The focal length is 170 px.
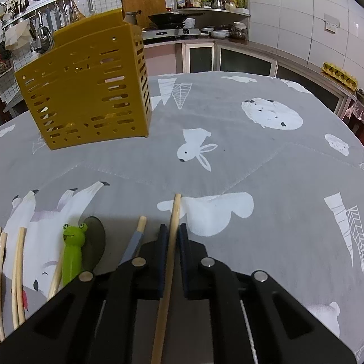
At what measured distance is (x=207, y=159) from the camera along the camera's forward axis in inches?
6.68

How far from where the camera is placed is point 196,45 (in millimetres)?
986

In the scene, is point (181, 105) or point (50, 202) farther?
point (181, 105)

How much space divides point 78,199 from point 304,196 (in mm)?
221

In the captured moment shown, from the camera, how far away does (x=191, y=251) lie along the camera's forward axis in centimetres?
8.5

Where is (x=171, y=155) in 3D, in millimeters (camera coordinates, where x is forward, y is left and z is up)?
(174, 11, 27)

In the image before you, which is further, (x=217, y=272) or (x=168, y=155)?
(x=168, y=155)

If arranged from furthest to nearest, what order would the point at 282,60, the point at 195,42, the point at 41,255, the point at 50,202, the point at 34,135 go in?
1. the point at 195,42
2. the point at 282,60
3. the point at 34,135
4. the point at 50,202
5. the point at 41,255

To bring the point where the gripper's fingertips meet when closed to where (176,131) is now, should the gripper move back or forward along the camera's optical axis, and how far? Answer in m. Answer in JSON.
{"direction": "forward", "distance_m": 0.069}

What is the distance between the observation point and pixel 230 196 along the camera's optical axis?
143 mm

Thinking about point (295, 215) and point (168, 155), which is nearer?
point (295, 215)

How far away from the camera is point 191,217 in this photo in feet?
0.43

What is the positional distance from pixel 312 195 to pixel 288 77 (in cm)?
111.0

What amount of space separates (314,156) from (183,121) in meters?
0.18

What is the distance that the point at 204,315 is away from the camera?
0.09 metres

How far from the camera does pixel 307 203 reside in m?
0.14

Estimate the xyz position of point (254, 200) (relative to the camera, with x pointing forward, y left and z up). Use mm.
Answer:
(139, -63, -16)

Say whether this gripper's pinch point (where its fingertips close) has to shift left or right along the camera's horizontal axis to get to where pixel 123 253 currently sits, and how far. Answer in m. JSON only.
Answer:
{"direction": "left", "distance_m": 0.036}

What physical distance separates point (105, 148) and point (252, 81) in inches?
12.69

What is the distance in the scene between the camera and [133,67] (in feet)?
0.44

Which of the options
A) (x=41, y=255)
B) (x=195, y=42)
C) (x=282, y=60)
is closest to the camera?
(x=41, y=255)

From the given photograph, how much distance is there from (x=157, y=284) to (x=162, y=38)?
1316mm

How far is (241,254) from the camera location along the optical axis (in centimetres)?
11.2

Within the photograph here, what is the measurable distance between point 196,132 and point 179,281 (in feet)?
0.52

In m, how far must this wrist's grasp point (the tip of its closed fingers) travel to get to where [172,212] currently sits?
0.01

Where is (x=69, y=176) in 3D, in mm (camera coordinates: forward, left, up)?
(160, 122, 6)

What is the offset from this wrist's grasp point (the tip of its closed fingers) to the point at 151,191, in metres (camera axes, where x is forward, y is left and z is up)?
(0.019, 0.020, 0.029)
